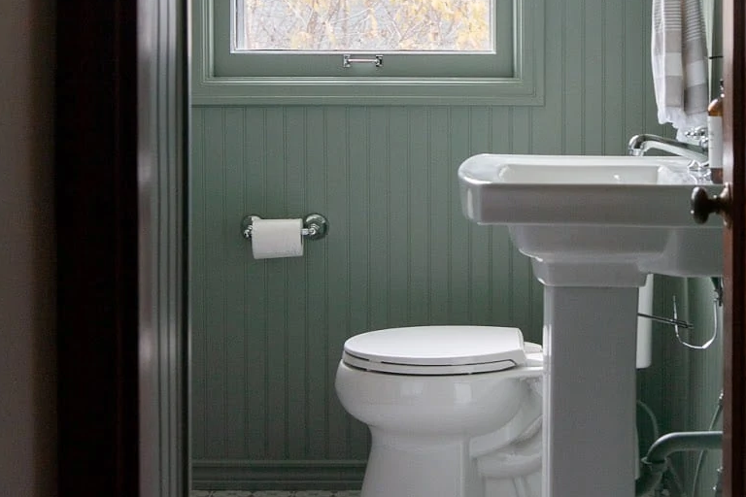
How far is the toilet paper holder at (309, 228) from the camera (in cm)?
355.9
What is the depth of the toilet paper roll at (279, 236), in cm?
347.9
